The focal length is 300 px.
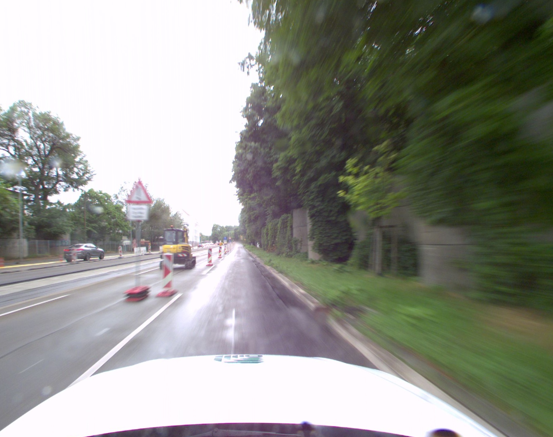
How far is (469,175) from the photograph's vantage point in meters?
6.08

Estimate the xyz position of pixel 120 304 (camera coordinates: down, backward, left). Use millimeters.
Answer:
(2280, -7367, 4241)

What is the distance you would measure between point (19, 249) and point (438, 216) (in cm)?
4479

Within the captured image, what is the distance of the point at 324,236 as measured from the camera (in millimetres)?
17178

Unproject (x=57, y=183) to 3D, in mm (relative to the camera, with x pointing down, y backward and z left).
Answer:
(-5377, -41645, 33597)

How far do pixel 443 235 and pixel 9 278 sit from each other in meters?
16.0

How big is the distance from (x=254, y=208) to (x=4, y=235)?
1387 inches

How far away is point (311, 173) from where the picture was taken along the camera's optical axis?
17.4m

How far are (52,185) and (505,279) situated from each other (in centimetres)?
5175

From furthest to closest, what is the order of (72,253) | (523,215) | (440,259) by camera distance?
(72,253), (440,259), (523,215)

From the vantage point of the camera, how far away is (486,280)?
5.62 metres

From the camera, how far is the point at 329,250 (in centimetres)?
1761

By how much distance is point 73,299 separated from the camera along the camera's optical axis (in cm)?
762

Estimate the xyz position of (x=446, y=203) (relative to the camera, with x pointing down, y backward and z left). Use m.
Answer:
(-0.27, -6.67, -3.37)

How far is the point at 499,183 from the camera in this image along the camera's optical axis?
6.02 meters

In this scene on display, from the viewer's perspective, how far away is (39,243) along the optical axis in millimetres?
38613

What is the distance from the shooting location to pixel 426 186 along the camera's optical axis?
7.35 meters

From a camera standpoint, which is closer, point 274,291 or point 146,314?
point 146,314

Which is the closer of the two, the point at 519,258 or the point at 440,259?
the point at 519,258

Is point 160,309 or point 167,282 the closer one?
point 160,309

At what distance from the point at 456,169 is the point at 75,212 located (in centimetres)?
5649

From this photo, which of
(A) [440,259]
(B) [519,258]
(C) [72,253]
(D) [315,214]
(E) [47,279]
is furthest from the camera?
(C) [72,253]

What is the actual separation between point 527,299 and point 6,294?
1278cm
